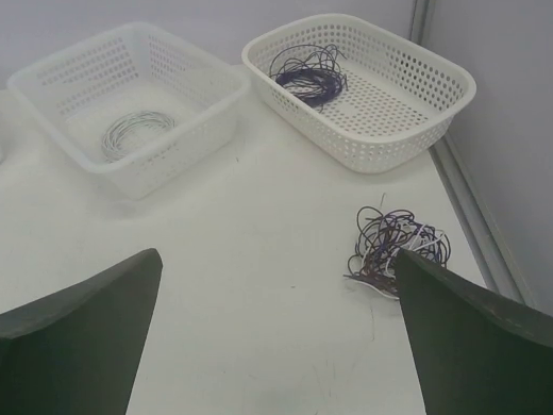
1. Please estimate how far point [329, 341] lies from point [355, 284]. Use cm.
~7.9 centimetres
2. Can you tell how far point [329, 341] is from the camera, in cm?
~45.4 centimetres
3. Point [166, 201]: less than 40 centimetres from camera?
no
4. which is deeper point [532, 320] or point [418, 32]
point [418, 32]
